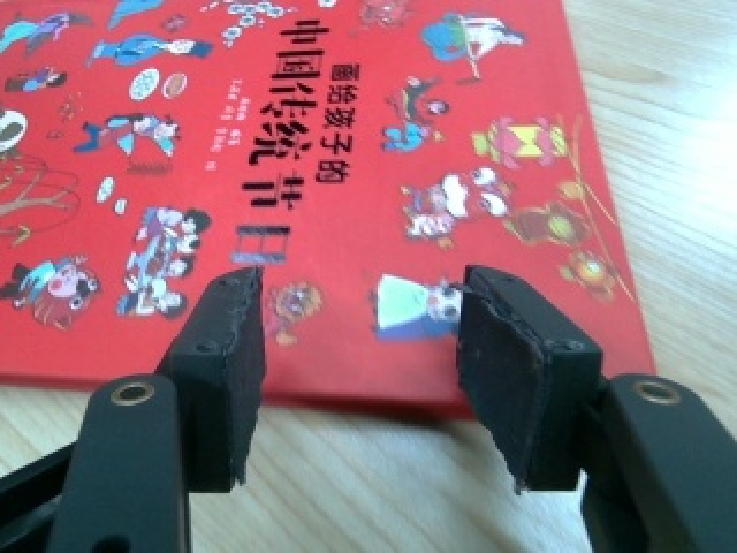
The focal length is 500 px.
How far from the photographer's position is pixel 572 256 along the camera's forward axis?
0.411 feet

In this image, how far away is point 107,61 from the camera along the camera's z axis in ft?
0.60

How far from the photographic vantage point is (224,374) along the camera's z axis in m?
0.06

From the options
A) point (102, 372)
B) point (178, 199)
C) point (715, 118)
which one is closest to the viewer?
point (102, 372)

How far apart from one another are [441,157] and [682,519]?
11.1 cm

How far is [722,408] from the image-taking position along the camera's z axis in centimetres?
11.6

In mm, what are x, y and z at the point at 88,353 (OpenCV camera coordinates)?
(-69, 19, 118)

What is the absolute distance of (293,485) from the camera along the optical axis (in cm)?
10.9

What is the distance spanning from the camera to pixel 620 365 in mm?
108

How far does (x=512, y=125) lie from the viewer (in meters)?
0.15

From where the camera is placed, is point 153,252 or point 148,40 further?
point 148,40

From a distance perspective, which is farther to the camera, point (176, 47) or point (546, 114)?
point (176, 47)

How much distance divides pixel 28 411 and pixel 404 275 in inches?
4.05

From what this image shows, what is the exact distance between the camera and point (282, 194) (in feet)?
0.46

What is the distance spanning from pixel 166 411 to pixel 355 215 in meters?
0.09

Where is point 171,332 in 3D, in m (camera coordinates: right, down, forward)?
(-0.049, 0.014, 0.119)

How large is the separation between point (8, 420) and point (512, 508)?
0.405 feet

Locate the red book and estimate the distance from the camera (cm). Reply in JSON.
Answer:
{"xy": [215, 162], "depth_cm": 14.9}
